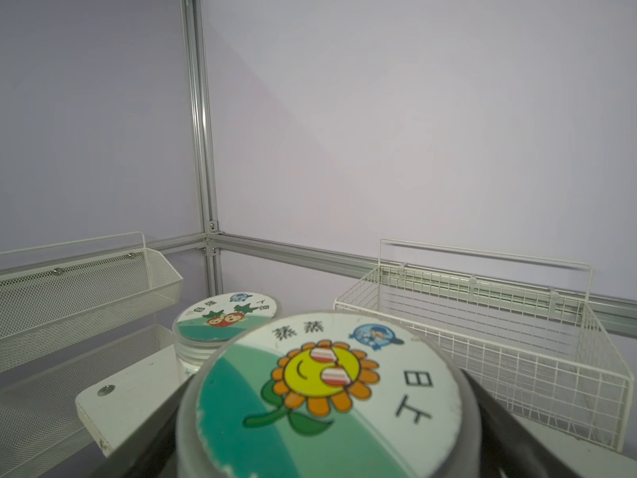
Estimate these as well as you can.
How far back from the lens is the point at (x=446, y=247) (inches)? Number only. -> 15.9
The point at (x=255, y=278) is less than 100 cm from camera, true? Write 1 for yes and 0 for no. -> 1
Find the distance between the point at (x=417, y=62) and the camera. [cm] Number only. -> 38.5
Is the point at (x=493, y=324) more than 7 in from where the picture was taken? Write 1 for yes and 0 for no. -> 1
